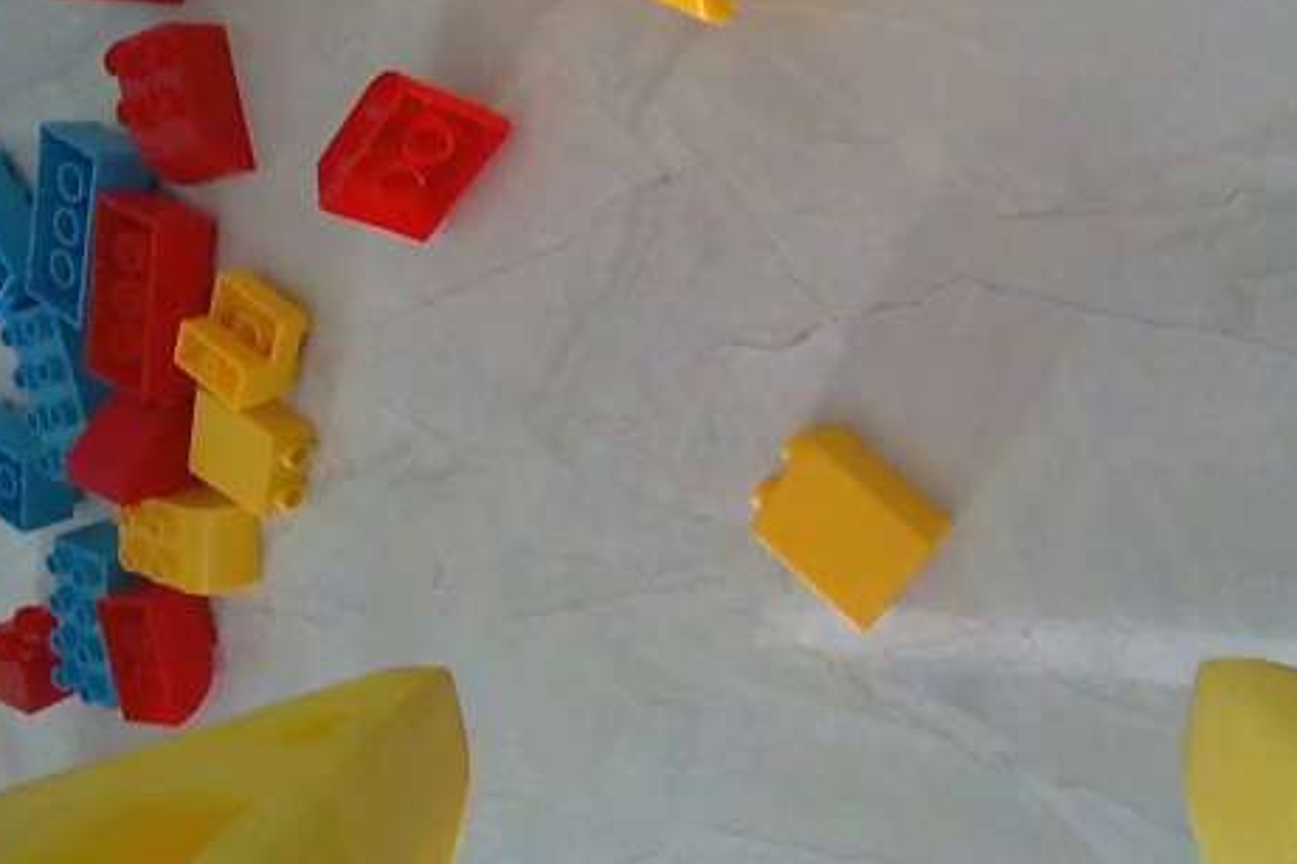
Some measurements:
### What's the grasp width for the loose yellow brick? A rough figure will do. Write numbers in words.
Four centimetres

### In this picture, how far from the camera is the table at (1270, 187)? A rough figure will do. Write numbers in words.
Twenty-two centimetres

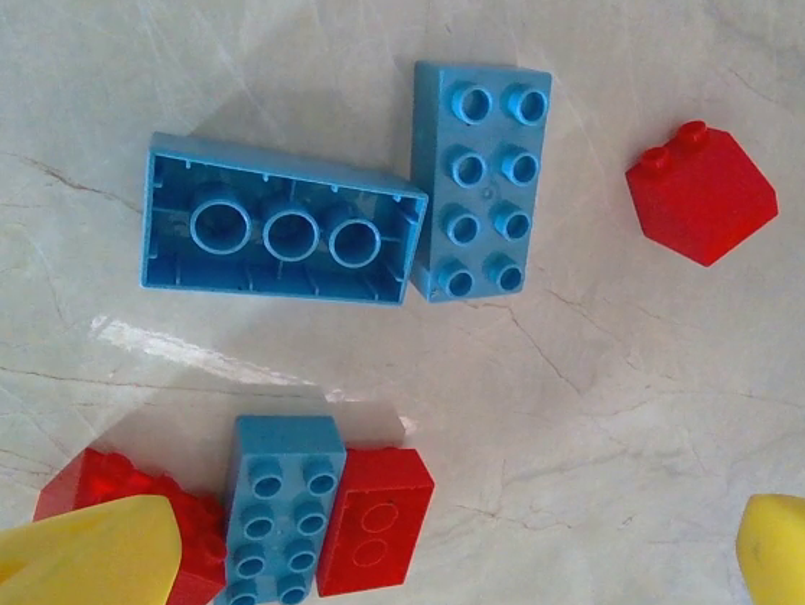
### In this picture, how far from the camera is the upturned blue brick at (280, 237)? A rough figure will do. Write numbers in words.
Fourteen centimetres

